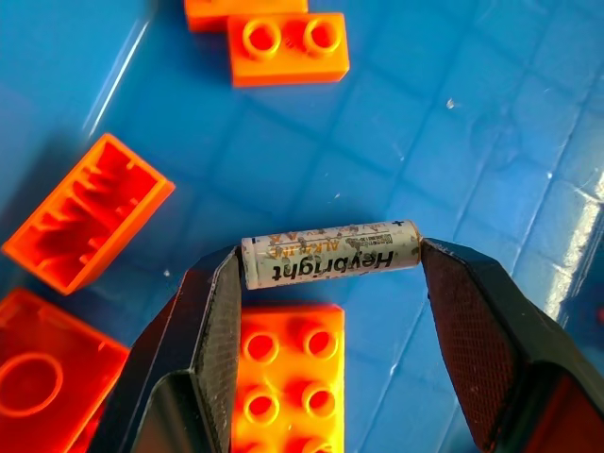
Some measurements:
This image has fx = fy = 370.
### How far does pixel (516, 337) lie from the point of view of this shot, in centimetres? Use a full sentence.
From the viewpoint of this photo, pixel (516, 337) is 6.1 cm away.

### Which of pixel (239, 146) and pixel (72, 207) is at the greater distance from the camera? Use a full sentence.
Between pixel (239, 146) and pixel (72, 207), the object deeper in the scene is pixel (239, 146).

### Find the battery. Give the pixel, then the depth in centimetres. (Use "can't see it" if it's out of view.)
(328, 252), 10.2 cm

